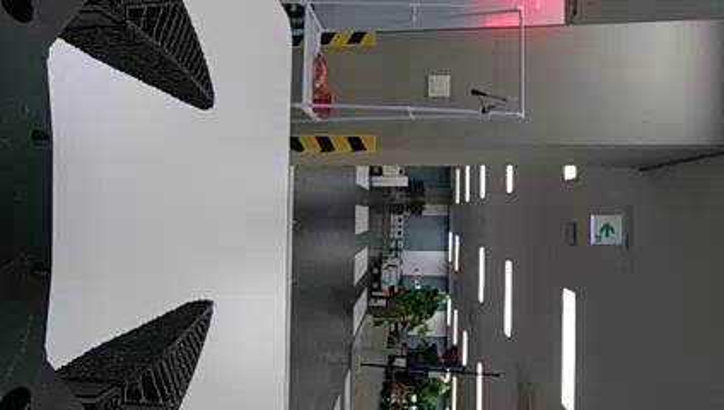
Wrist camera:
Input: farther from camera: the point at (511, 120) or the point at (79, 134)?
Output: the point at (511, 120)
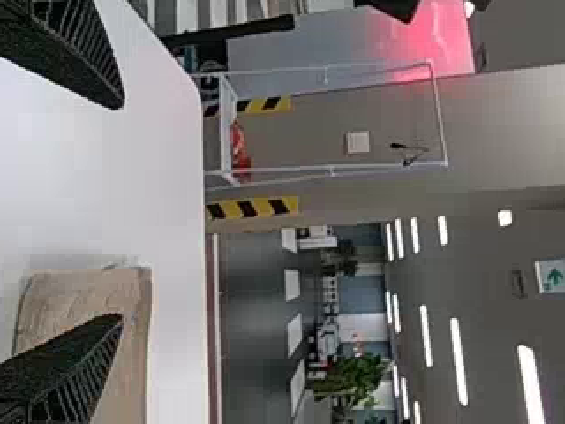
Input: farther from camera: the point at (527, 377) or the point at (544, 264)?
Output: the point at (527, 377)
